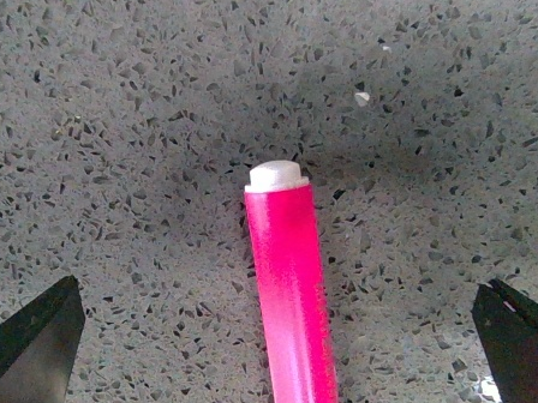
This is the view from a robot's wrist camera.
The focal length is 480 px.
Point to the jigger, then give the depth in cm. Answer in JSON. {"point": null, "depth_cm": null}
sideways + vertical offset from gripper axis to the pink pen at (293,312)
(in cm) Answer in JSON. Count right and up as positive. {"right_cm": 0.6, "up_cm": -0.9}
